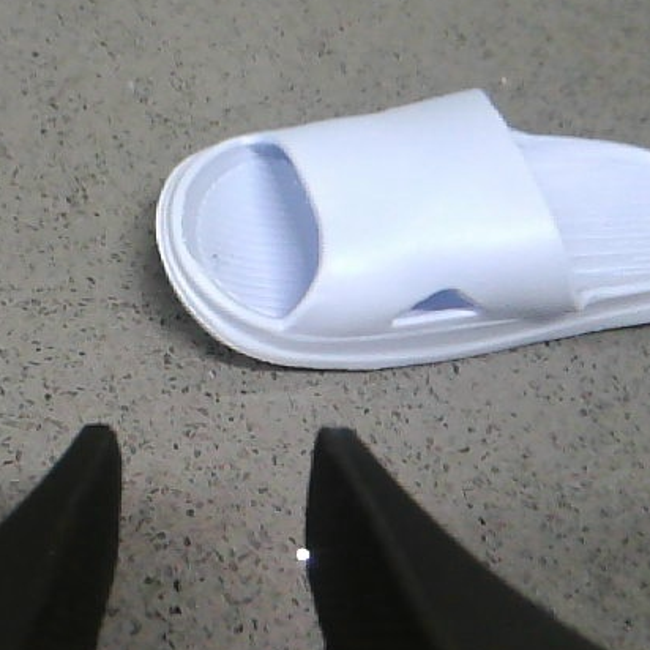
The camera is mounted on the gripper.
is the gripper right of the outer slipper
no
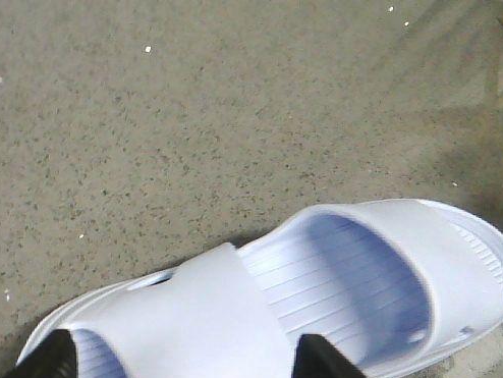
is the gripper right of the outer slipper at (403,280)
no
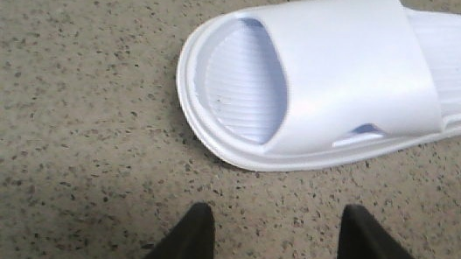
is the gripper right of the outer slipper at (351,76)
no
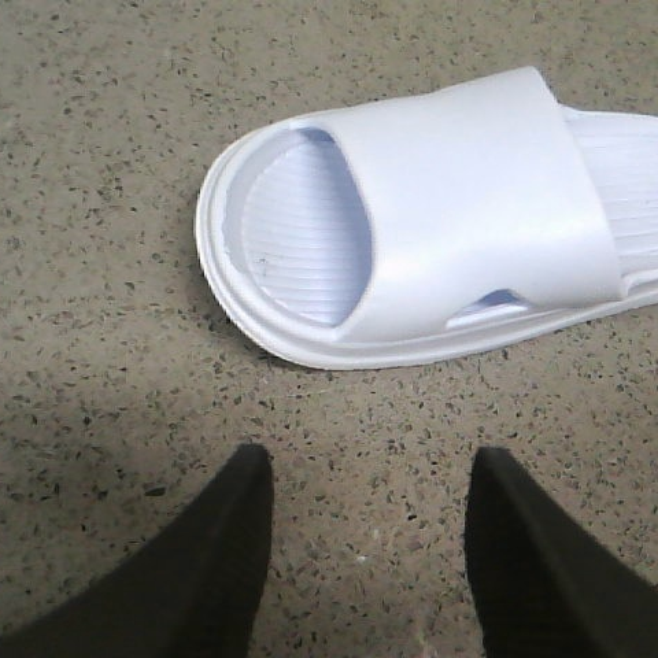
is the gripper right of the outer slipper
no
